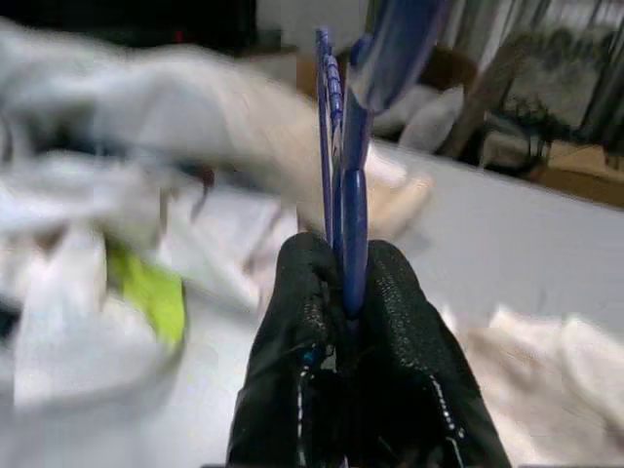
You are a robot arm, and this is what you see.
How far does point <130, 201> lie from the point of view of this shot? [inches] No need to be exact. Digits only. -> 11
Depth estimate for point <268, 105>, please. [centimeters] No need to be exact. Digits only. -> 33
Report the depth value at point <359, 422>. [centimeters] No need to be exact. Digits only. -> 6
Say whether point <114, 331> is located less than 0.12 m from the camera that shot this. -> No.
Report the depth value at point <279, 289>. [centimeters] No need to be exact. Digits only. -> 7
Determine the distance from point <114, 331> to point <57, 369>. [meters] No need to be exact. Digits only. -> 0.03
